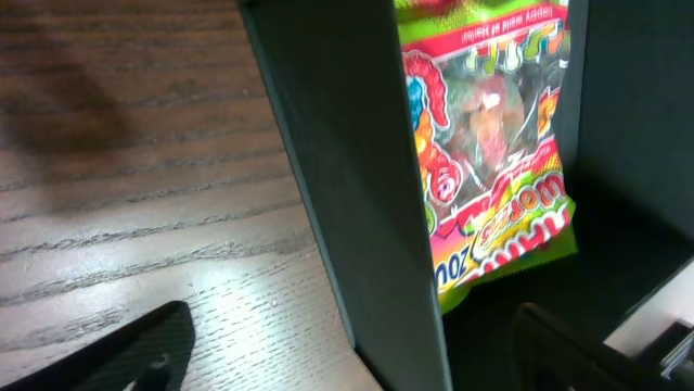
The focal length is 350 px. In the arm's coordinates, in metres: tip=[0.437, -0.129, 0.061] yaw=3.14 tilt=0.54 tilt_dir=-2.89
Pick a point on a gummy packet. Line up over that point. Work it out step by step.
Gummy packet: pixel (485, 52)
Spot straight below the gripper: (267, 228)
Offset right in the picture ≈ 0.089 m
Offset up in the picture ≈ 0.073 m
Picture right, in the arm's axes = (cos(yaw), sin(yaw)) = (cos(3.14), sin(3.14)) = (-1.000, 0.002)
Picture up, in the arm's axes = (-sin(yaw), cos(yaw)) = (-0.002, -1.000)
Move = offset right * picture right + offset up * picture up = 0.089 * (-1.000, 0.002) + 0.073 * (-0.002, -1.000) = (-0.089, -0.073) m
Target = tip + move = (0.437, -0.129) + (-0.089, -0.073) = (0.348, -0.202) m
Length of the move = sqrt((-0.089)^2 + (-0.073)^2) = 0.115 m
Lined up to begin with (within 0.02 m)? 0.115 >= 0.02, so no
